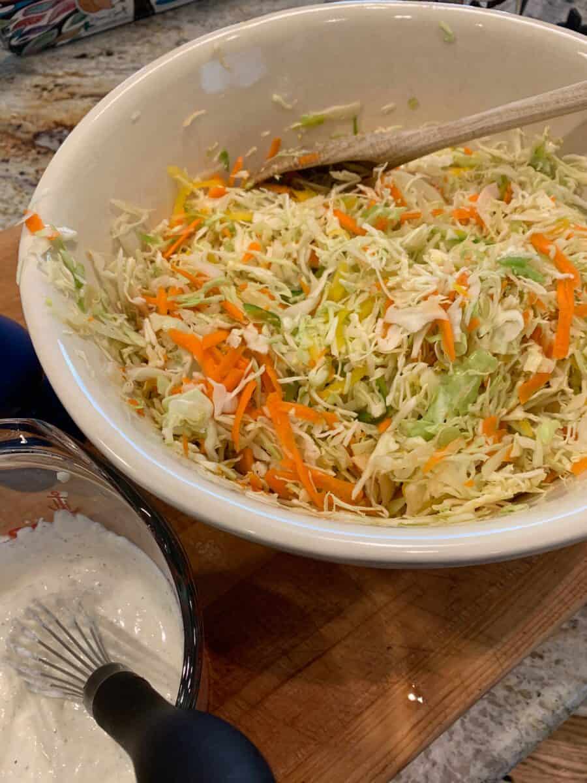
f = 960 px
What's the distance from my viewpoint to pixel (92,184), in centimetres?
Approx. 51.6 centimetres.

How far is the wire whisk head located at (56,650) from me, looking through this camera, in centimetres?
Approx. 46.4 centimetres.

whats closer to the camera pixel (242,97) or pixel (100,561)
Pixel (100,561).

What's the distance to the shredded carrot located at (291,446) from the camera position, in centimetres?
Approx. 47.7 centimetres.

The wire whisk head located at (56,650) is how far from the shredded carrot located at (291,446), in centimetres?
Approx. 15.0 centimetres.

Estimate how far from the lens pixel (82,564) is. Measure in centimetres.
Approx. 48.1 centimetres.

